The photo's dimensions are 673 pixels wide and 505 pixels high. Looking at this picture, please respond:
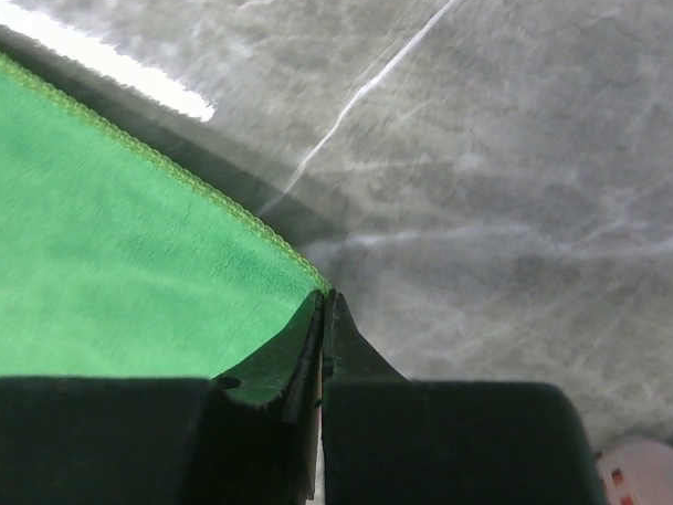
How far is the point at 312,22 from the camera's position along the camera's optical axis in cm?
12.6

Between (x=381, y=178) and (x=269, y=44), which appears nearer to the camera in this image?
(x=269, y=44)

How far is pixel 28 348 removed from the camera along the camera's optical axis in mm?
210

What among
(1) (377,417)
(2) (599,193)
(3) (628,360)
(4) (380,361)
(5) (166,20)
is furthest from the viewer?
(3) (628,360)

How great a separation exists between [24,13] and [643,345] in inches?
10.20

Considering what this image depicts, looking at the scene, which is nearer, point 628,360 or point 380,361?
point 380,361

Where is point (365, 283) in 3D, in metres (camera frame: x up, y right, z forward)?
(-0.013, 0.012, 0.177)

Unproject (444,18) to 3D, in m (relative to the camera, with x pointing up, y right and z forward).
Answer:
(0.067, 0.031, 0.123)

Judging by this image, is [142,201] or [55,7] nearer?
[55,7]

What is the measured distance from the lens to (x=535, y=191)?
150 millimetres

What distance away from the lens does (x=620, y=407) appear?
0.207 metres

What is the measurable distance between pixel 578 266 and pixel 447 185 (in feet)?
0.208

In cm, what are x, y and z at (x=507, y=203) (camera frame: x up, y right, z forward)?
(1.7, 6.1, 15.3)

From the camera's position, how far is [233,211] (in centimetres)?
15.6

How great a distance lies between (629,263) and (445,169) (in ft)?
0.271

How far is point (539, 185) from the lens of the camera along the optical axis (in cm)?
14.9

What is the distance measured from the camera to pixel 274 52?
0.431 ft

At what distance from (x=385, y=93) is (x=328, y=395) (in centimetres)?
12.0

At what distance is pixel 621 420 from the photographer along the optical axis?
0.212m

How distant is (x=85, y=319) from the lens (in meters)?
0.197

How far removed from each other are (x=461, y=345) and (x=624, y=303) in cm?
6.8

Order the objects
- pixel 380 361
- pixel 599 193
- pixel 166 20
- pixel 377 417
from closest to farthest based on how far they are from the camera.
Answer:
pixel 377 417 → pixel 380 361 → pixel 166 20 → pixel 599 193

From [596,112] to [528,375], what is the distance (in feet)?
0.395
